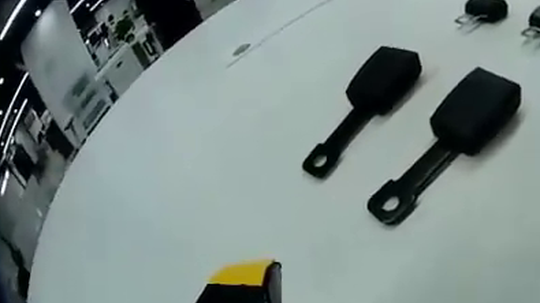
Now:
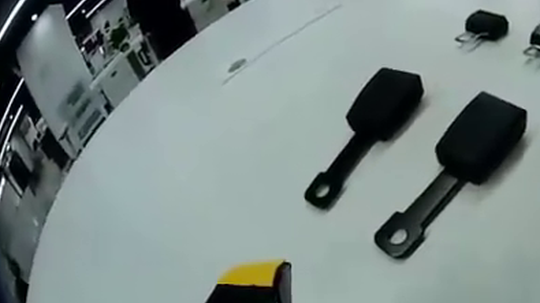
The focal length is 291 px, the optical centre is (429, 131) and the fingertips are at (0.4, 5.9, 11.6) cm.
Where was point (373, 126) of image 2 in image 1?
[371, 100]
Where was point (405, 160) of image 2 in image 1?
[401, 132]
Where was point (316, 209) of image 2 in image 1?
[313, 178]
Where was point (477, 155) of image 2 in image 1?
[472, 129]
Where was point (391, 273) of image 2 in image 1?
[384, 240]
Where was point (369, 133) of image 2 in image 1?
[368, 107]
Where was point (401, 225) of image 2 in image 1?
[394, 193]
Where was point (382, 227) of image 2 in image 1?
[375, 194]
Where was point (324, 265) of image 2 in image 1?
[318, 234]
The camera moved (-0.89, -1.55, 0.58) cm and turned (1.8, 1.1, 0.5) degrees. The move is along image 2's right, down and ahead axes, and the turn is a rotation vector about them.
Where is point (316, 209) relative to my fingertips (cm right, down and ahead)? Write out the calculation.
Match in image 1: (313, 178)
Lens distortion: too large to triangulate
Depth ≈ 22.9 cm
Right of the camera ≈ -9.7 cm
Down from the camera ≈ 6.7 cm
From the fingertips = (right, down, depth) − fingertips = (-9.7, 6.7, 22.9) − (0.4, 5.9, 11.6) = (-10.1, 0.8, 11.3) cm
Would closing now pinch that exact spot? no
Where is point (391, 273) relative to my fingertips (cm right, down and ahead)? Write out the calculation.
Match in image 1: (384, 240)
Lens distortion: too large to triangulate
Depth ≈ 18.8 cm
Right of the camera ≈ -2.7 cm
Down from the camera ≈ 10.1 cm
From the fingertips = (right, down, depth) − fingertips = (-2.7, 10.1, 18.8) − (0.4, 5.9, 11.6) = (-3.1, 4.2, 7.2) cm
Would closing now pinch that exact spot? no
